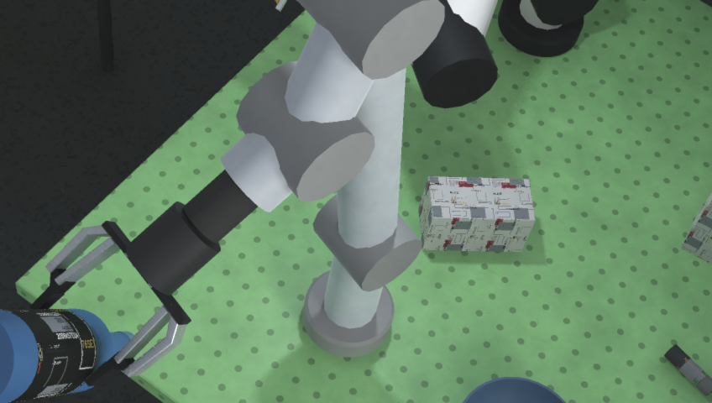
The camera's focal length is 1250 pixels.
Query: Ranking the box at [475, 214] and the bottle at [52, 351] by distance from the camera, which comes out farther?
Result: box
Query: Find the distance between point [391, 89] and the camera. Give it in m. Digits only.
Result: 1.07
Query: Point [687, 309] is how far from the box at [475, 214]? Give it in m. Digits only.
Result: 0.31
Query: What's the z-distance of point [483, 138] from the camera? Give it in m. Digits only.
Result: 1.71
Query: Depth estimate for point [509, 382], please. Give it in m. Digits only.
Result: 1.46
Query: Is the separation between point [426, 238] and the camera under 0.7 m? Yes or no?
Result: no
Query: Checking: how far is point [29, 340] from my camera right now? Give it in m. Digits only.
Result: 0.99
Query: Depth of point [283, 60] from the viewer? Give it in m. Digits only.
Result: 1.74
